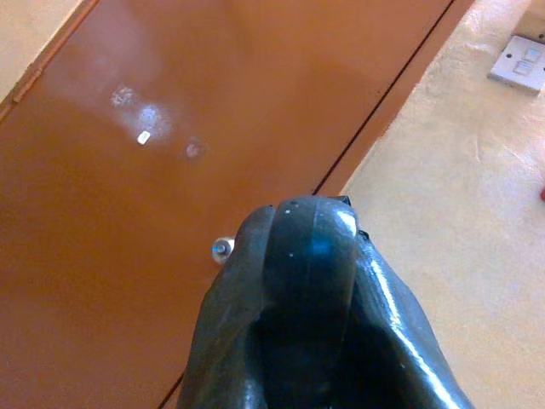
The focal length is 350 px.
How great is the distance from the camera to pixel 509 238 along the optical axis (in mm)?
515

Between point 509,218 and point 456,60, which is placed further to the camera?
point 456,60

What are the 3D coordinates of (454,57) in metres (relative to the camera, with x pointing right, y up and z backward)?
(0.336, 0.262, -0.636)

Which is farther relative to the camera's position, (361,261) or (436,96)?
(436,96)

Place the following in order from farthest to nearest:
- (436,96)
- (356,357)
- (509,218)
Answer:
(436,96) > (509,218) > (356,357)

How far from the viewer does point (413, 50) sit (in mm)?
570

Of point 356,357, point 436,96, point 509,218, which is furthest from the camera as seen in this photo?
point 436,96

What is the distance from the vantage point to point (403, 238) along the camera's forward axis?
554 millimetres

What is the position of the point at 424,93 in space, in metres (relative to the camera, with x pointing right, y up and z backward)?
(0.278, 0.194, -0.630)

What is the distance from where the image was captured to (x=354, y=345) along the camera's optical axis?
0.197 ft

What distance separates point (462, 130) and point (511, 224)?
0.175m

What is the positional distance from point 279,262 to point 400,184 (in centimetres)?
57.4

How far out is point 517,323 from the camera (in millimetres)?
467

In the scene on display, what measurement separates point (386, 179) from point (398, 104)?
127mm

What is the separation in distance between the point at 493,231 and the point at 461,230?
45mm

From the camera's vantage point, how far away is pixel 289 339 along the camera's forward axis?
0.059 meters

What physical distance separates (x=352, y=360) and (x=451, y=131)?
0.633m

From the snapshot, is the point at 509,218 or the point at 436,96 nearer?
the point at 509,218

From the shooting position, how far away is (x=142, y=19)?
853 millimetres

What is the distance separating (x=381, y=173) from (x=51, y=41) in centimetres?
85.9

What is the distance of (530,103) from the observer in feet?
1.888

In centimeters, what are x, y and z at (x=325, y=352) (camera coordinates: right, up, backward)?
(0.9, -2.6, -5.9)

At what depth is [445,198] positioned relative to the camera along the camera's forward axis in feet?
1.824
